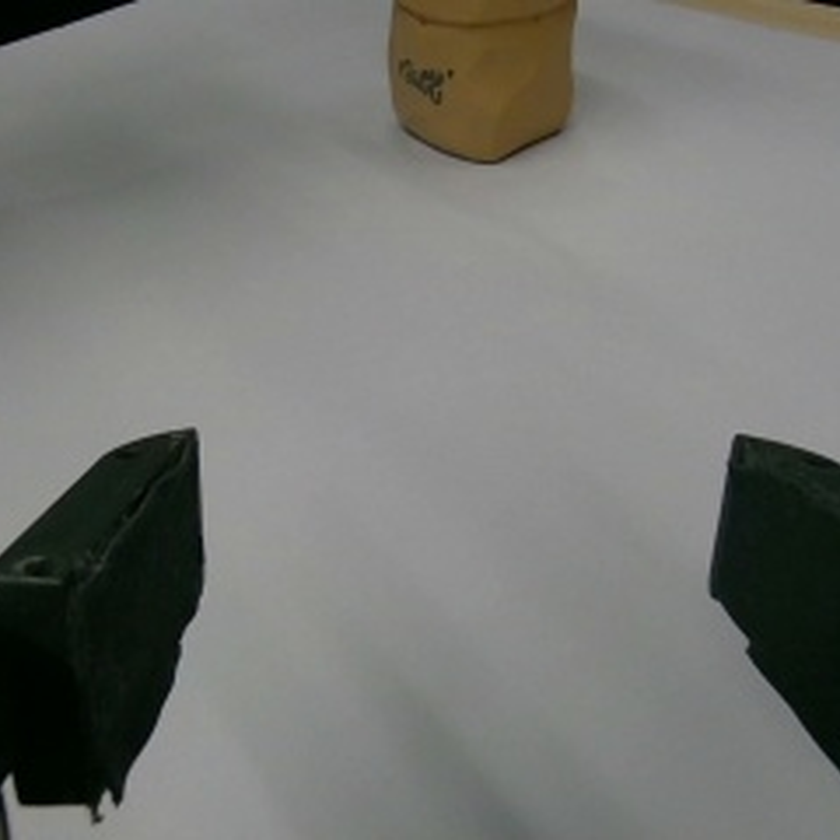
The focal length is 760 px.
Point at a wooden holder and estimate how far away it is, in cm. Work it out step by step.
Location: (481, 68)
Endpoints: (390, 82), (572, 82)
Apparent size = 572 - 390 = 182 px
Actual size: about 7.9 cm
Depth = focal length * actual size / apparent size = 760 * 7.9 / 182 = 33.0 cm
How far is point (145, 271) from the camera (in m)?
0.308
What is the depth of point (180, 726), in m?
0.174
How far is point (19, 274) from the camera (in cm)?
31.9
